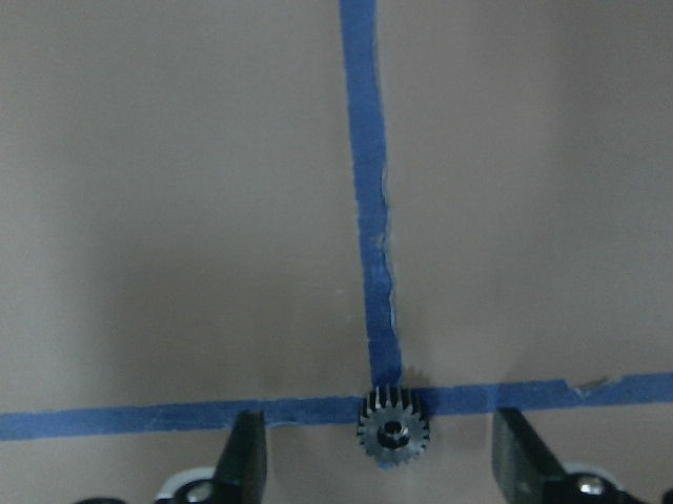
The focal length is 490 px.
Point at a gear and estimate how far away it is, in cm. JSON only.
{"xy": [393, 429], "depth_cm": 15.1}
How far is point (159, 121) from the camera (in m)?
0.143
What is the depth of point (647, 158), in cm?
13.6
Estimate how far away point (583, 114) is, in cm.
13.5
